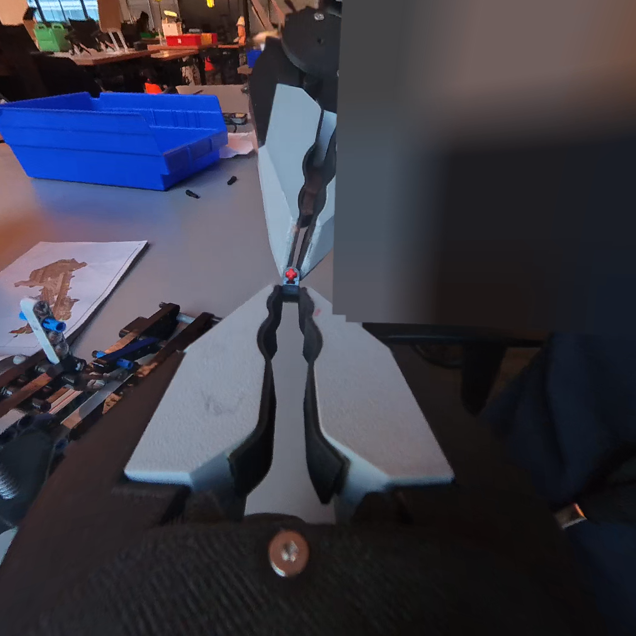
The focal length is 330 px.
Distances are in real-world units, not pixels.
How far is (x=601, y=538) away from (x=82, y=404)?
281mm

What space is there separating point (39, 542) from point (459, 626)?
6.4 centimetres

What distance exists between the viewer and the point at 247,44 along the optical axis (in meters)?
2.43

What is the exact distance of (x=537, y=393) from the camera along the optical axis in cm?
25.8

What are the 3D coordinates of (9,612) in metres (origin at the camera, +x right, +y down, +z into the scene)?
(-0.044, 0.041, 0.043)

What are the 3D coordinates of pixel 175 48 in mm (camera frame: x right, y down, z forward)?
(-1795, -3331, 4001)

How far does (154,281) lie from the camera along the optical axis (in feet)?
1.02

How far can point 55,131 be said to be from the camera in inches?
17.71

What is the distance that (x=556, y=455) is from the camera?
0.22 meters

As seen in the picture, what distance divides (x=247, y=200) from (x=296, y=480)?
1.310 ft

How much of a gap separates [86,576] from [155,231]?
1.340 ft

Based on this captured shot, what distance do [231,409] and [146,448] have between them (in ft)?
0.06

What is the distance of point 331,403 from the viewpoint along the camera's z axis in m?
0.08

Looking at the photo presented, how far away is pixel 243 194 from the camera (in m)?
0.49

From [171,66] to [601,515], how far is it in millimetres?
5177

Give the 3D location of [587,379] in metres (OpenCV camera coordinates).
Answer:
(0.168, 0.039, 0.227)

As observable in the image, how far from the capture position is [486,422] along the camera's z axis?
298 millimetres

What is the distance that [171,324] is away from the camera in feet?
0.82
